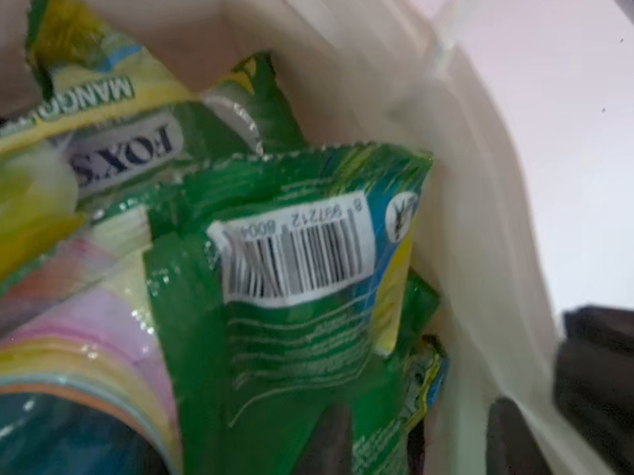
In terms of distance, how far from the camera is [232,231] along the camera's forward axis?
0.384 ft

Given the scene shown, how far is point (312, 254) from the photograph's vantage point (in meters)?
0.119

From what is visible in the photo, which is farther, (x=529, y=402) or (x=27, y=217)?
(x=529, y=402)

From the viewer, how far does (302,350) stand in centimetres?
12.8

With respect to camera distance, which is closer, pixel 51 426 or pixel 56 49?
pixel 51 426

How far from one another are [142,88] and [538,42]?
352mm

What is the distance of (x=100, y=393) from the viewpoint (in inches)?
4.04

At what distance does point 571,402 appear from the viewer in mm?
85

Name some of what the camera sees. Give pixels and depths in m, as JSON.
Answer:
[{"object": "barcode", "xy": [297, 296], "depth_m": 0.122}]

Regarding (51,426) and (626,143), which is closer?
(51,426)

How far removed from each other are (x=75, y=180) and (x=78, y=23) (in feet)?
0.142

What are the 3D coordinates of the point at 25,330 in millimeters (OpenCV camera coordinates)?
(-49, 14, 106)

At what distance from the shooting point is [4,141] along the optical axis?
135 mm

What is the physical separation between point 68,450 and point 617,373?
8.8 centimetres

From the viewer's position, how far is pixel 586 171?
38.8cm

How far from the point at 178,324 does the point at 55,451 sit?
0.025 meters

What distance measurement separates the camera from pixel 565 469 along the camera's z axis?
14.8 cm

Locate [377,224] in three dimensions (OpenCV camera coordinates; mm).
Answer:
(14, -3, 121)
